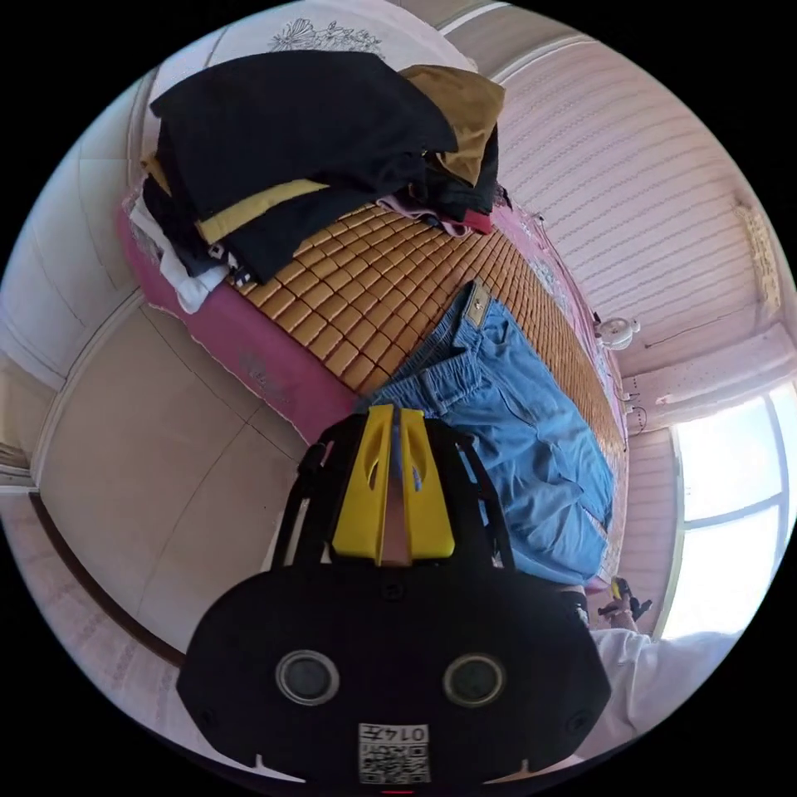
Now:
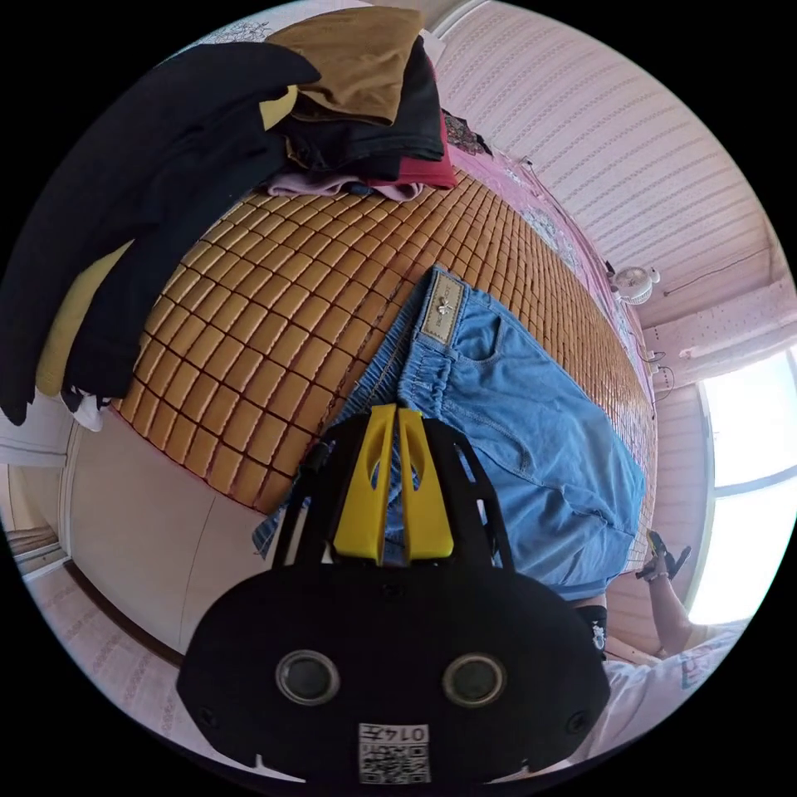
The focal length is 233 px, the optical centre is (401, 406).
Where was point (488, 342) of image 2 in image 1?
[501, 334]
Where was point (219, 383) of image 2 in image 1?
[347, 304]
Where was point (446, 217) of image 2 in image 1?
[479, 254]
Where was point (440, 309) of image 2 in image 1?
[476, 305]
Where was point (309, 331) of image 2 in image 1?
[405, 296]
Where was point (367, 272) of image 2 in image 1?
[432, 277]
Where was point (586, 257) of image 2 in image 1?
[576, 305]
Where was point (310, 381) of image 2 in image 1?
[405, 323]
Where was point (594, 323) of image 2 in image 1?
[575, 355]
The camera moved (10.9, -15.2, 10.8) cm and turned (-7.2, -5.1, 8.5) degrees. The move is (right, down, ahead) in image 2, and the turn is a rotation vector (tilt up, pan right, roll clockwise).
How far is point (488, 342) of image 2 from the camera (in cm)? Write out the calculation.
Same point in image 1: (501, 334)
Lens distortion: too large to triangulate
Estimated depth ≈ 32.7 cm
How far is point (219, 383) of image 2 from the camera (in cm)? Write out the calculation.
Same point in image 1: (347, 304)
Lens distortion: too large to triangulate
Estimated depth ≈ 19.4 cm
